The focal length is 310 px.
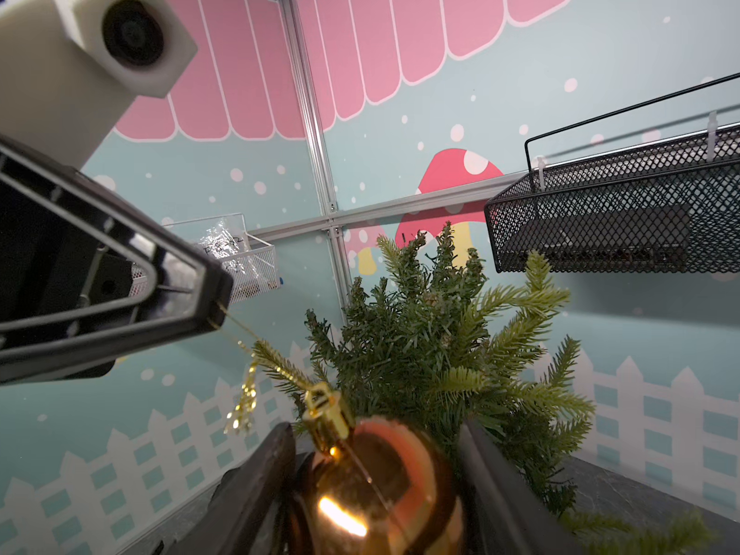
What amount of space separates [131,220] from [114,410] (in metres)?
0.676

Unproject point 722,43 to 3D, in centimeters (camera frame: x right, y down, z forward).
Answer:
(37.7, -23.3, 31.3)

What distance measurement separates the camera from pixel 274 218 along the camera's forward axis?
2.498ft

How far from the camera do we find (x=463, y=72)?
20.33 inches

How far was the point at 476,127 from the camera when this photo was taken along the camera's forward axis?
525 mm

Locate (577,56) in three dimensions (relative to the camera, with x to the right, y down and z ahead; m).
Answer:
(0.281, -0.279, 0.404)

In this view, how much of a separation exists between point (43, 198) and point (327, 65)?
0.788 m

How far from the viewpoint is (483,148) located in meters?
0.525

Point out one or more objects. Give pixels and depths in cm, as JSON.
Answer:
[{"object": "orange-gold ball", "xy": [374, 500], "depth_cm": 7.9}]

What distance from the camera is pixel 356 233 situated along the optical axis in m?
0.819

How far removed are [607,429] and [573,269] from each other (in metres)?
0.338

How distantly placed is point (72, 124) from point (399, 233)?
624 millimetres

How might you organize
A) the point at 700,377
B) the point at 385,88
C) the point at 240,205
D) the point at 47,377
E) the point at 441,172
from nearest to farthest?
the point at 47,377 → the point at 700,377 → the point at 441,172 → the point at 385,88 → the point at 240,205

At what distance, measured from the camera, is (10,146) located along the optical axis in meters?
0.088

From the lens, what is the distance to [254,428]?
747mm

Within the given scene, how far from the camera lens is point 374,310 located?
22.8 cm

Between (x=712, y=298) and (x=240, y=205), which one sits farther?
(x=240, y=205)

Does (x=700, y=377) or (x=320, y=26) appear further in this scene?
(x=320, y=26)
